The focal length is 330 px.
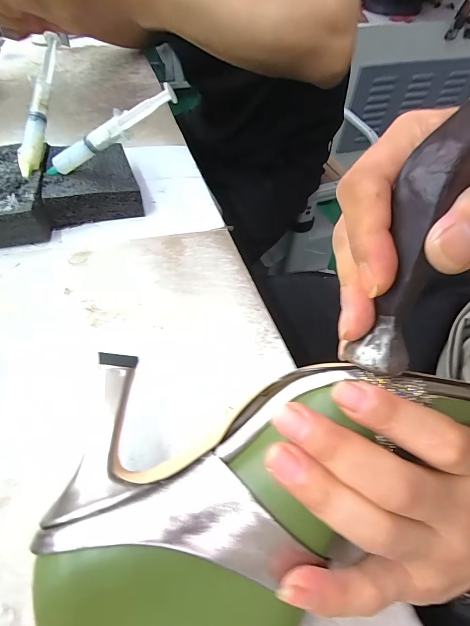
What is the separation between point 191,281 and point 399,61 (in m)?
1.379

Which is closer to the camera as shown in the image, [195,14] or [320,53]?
[195,14]

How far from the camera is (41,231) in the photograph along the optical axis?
304mm

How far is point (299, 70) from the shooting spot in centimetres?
41.6

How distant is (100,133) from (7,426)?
25.0 cm

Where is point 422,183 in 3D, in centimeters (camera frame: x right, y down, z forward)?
(7.4, -5.1, 13.0)

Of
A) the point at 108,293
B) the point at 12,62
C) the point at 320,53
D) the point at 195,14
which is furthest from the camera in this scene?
the point at 12,62

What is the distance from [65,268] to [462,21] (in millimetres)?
1558

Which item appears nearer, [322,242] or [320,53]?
[320,53]

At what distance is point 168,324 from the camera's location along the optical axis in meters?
0.265

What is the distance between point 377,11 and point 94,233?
134.0cm

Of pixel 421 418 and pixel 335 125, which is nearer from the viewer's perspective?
pixel 421 418

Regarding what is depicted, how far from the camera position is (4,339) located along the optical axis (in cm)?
26.3

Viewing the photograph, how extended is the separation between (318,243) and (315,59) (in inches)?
26.89

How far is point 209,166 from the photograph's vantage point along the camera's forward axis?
2.307 feet

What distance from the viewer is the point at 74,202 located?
1.023ft

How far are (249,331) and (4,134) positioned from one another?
43.5 cm

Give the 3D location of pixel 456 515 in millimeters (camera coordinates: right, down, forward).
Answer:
(96, 88, 143)

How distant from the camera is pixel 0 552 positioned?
0.577 feet

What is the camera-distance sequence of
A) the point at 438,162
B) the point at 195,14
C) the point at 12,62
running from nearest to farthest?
the point at 438,162 → the point at 195,14 → the point at 12,62

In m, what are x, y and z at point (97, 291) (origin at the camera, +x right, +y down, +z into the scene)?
(-0.116, -0.018, 0.280)

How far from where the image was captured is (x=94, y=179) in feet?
1.061

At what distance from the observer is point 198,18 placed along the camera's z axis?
361mm
